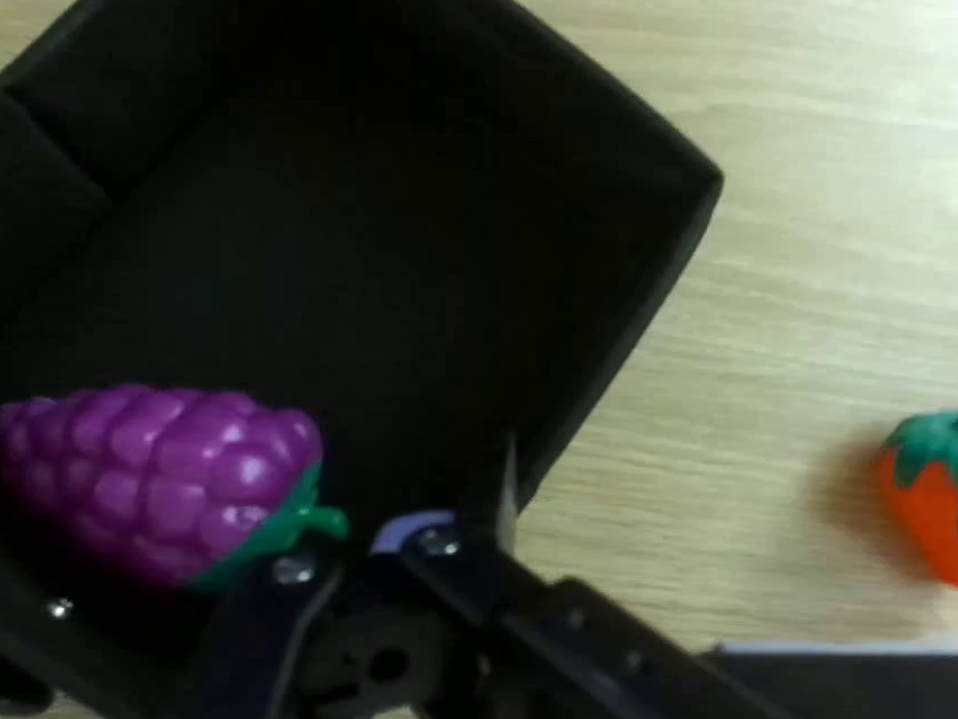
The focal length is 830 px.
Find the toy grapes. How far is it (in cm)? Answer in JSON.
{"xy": [156, 477], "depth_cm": 17.7}
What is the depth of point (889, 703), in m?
0.087
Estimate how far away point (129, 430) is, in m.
0.179
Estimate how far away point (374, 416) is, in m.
0.225
